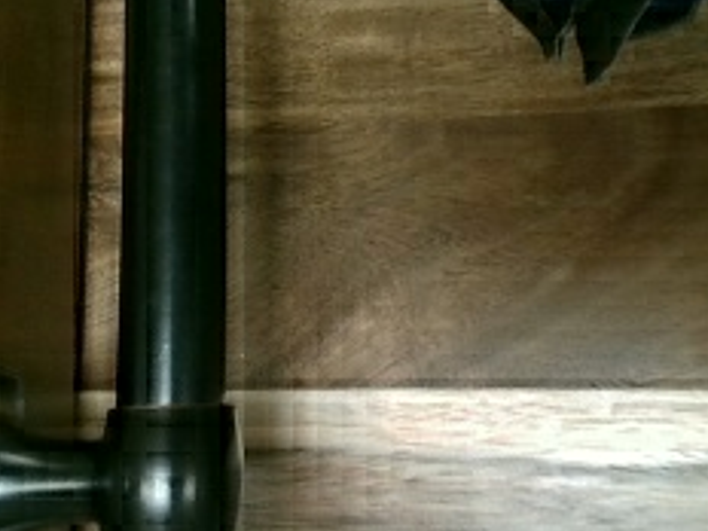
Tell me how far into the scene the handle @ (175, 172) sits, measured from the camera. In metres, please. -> Roughly 0.197 m.
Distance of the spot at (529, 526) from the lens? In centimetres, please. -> I'd estimate 23.8 cm.
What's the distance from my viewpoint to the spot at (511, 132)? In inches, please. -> The depth is 10.0 in.
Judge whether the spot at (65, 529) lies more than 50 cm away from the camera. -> no
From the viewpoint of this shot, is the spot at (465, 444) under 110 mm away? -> no
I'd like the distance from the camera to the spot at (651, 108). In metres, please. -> About 0.247 m from the camera.
